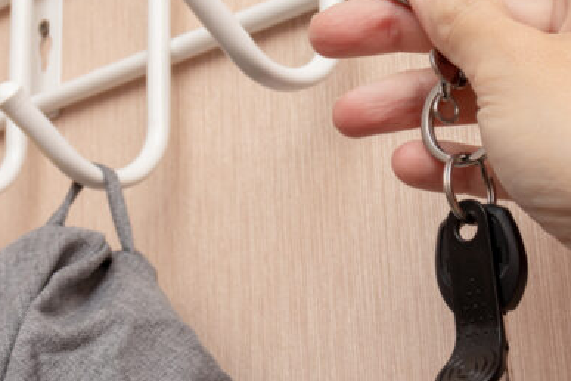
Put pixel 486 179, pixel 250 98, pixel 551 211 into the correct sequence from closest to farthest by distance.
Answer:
pixel 551 211
pixel 486 179
pixel 250 98

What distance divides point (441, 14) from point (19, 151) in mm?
411

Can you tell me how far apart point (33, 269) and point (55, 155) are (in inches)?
2.5

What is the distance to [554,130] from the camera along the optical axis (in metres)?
0.27

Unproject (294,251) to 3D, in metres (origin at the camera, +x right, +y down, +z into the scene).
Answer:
(0.01, 0.04, 0.54)

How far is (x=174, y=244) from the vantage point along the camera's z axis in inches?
23.9

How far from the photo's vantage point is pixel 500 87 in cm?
29

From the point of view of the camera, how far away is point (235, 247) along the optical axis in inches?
22.5

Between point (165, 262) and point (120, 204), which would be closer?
point (120, 204)

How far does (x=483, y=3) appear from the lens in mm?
307

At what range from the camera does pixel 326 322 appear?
1.69ft

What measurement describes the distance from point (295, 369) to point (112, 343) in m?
0.12

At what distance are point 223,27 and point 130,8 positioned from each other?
0.95 feet

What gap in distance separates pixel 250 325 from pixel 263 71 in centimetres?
19

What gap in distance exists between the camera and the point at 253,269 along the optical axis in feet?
1.84

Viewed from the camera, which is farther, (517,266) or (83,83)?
(83,83)

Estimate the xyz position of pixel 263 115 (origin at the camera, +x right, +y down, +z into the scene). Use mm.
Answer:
(-14, -48, 572)

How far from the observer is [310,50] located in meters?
0.55

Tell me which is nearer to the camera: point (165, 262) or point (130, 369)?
point (130, 369)

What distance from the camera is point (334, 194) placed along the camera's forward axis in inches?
20.7

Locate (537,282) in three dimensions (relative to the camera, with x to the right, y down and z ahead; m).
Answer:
(0.12, 0.05, 0.43)

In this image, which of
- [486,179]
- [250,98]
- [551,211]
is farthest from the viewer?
[250,98]

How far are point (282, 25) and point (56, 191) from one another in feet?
0.78
